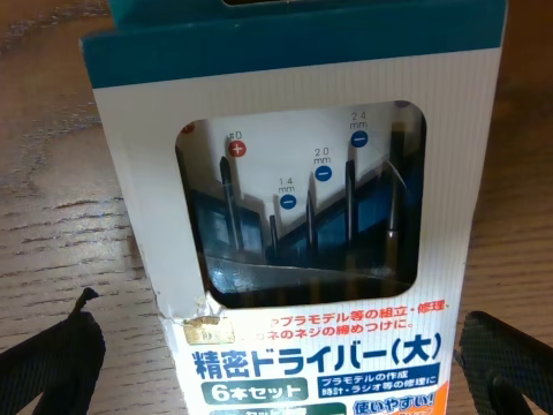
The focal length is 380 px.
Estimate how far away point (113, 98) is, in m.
0.069
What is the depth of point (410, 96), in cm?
7.0
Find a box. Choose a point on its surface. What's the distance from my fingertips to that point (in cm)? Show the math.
Where the fingertips would meet: at (276, 343), depth ≈ 9.5 cm
Box: at (256, 128), depth ≈ 8.8 cm
Ahead = object depth − fingertip depth = 8.8 − 9.5 = -0.7 cm
Right of the fingertips ≈ -0.5 cm
Down from the fingertips ≈ -5.3 cm
Total distance = √(ahead² + right² + down²) = √((-0.7)² + (-0.5)² + (-5.3)²) = 5.4 cm
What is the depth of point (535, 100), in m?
0.094
